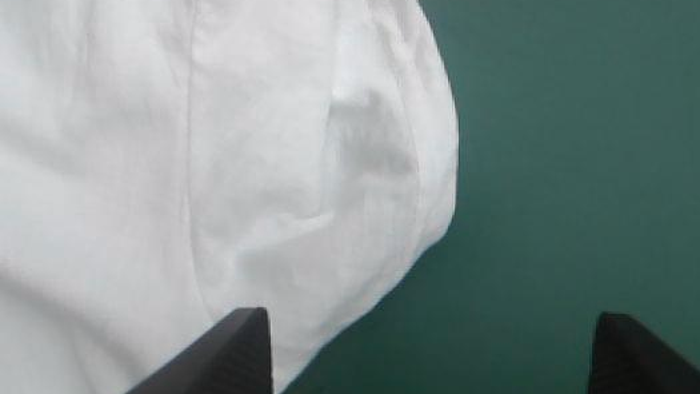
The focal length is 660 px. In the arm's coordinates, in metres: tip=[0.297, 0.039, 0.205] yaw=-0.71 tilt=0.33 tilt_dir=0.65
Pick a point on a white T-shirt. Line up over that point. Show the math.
White T-shirt: at (230, 118)
Spot straight below the gripper: (405, 261)
Error right in the picture: about -0.062 m
Error up in the picture: about 0.049 m
Picture right, in the arm's axes = (cos(yaw), sin(yaw)) = (cos(-0.71), sin(-0.71)) = (0.758, -0.652)
Picture up, in the arm's axes = (-sin(yaw), cos(yaw)) = (0.652, 0.758)
Move = error right * picture right + error up * picture up = -0.062 * (0.758, -0.652) + 0.049 * (0.652, 0.758) = (-0.015, 0.078) m
Target = tip + move = (0.297, 0.039) + (-0.015, 0.078) = (0.282, 0.117) m
Length of the move = sqrt((-0.015)^2 + 0.078^2) = 0.079 m
Lined up before moving (within 0.02 m)? 0.079 >= 0.02, so no
